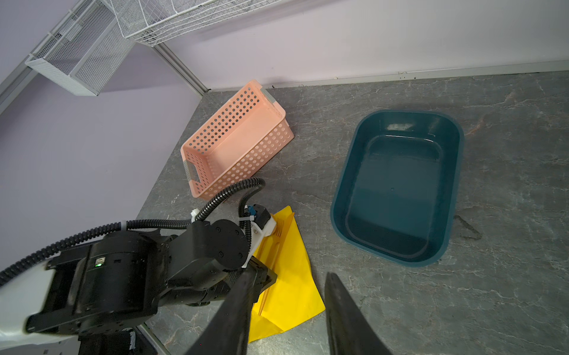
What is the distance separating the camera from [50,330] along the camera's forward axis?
0.167 meters

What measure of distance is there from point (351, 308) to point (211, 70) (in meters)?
0.859

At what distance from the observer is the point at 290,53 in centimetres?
56.0

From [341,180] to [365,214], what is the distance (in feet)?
0.268

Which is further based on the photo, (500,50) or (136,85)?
(136,85)

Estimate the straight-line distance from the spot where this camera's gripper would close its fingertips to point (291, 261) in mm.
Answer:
330

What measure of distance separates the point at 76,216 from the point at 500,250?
3.246 feet

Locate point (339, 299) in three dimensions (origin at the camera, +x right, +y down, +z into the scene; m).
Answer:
(0.019, 0.045, 0.075)

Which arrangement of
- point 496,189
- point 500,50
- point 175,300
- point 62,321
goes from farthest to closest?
point 500,50, point 496,189, point 175,300, point 62,321

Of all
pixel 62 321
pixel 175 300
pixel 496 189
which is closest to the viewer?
pixel 62 321

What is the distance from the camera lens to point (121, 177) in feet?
2.215

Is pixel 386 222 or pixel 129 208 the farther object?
pixel 129 208

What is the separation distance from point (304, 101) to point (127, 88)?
0.598m

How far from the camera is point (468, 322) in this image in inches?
10.68

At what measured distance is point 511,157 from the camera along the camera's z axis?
0.323 meters

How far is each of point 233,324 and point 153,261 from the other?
206 millimetres

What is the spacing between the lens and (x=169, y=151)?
31.28 inches

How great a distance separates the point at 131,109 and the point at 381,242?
0.836 m

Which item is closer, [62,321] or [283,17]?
[62,321]

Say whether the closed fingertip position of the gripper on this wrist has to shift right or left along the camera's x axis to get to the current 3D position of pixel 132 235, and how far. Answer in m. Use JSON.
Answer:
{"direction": "left", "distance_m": 0.168}

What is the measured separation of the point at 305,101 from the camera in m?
0.573

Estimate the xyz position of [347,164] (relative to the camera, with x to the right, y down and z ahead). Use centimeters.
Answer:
(11.1, -1.0, 37.1)

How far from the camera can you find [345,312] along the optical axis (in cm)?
6.9

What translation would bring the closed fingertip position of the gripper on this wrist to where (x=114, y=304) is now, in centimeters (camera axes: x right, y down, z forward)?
(-15.2, 6.0, 8.1)

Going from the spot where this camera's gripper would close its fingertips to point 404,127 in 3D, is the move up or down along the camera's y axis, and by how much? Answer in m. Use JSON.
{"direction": "up", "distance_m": 0.130}

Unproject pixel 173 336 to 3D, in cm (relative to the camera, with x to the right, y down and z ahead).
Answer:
(-25.8, 35.3, 45.0)

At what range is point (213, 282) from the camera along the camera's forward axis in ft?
0.717
